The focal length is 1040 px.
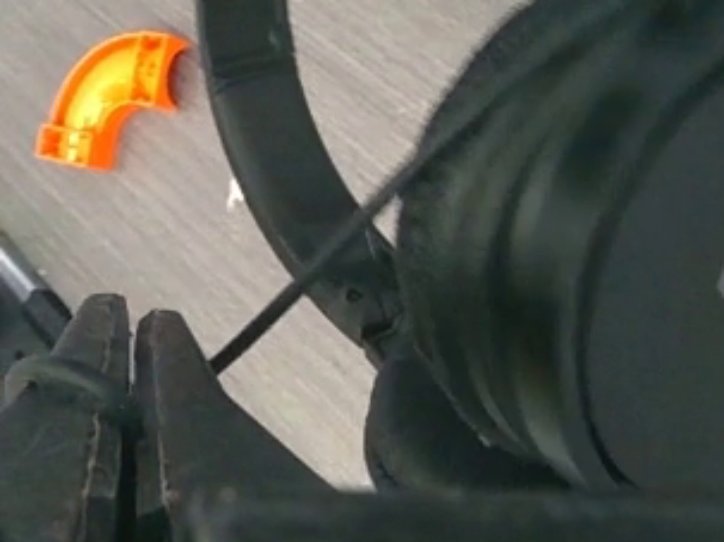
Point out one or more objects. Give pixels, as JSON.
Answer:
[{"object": "thin black cord", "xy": [321, 268]}]

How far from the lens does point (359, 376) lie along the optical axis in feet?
1.346

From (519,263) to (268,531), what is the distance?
106 millimetres

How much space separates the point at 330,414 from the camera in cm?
41.5

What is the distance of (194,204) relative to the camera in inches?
17.59

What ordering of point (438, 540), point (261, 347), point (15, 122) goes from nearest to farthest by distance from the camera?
point (438, 540), point (261, 347), point (15, 122)

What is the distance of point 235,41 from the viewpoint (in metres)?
0.228

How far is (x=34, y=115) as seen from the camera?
491 mm

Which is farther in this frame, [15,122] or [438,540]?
[15,122]

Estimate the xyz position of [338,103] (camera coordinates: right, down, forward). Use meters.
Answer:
(-0.011, -0.067, 0.416)

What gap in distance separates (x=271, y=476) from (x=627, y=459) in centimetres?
7.2

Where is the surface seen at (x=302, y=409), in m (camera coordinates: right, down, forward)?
(-0.026, 0.055, 0.421)

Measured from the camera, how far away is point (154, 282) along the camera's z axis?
45.6 centimetres

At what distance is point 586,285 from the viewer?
131 mm

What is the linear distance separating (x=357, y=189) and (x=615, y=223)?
11.27 inches

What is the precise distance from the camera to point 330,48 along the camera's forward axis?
418mm

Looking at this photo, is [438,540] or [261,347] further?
[261,347]
